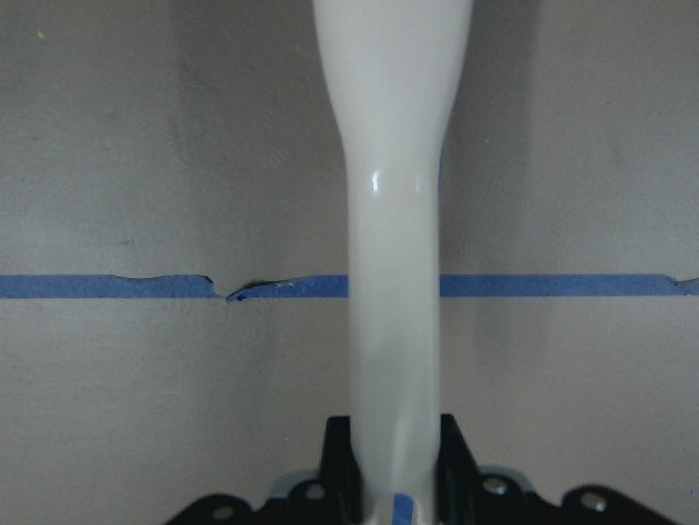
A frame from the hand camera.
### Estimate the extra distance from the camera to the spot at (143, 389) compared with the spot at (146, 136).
~38 millimetres.

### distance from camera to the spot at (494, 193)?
~194 millimetres.

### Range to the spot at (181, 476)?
~236 millimetres.

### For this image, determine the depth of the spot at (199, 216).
~192 millimetres.

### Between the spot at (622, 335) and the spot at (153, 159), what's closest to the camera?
The spot at (153, 159).

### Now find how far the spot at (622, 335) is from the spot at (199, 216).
~184 millimetres.

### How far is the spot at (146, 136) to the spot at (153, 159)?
~8 millimetres.

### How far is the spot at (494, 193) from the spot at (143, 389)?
~167 millimetres.

